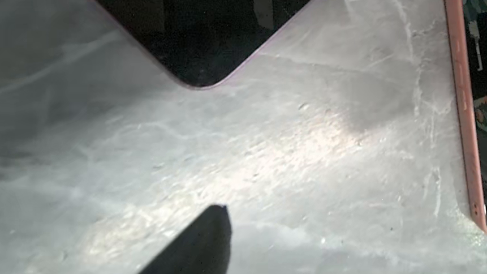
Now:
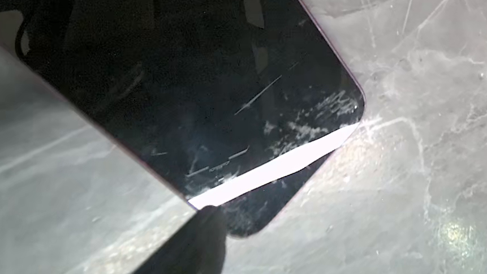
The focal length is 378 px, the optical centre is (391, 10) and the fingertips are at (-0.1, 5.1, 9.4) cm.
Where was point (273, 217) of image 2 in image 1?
[233, 77]
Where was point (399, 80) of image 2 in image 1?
out of view
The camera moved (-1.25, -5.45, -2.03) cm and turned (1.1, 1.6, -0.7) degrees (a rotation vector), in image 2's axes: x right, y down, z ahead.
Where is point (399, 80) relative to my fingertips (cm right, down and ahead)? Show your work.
Match in image 1: out of view, so can't triangulate
Depth ≈ 18.5 cm
Right of the camera ≈ 0.4 cm
Down from the camera ≈ 3.2 cm
Offset = (right, down, depth) − fingertips = (0.4, 3.2, 18.5) − (-0.1, 5.1, 9.4) = (0.5, -1.9, 9.1) cm
Would the fingertips close on that exact spot? no
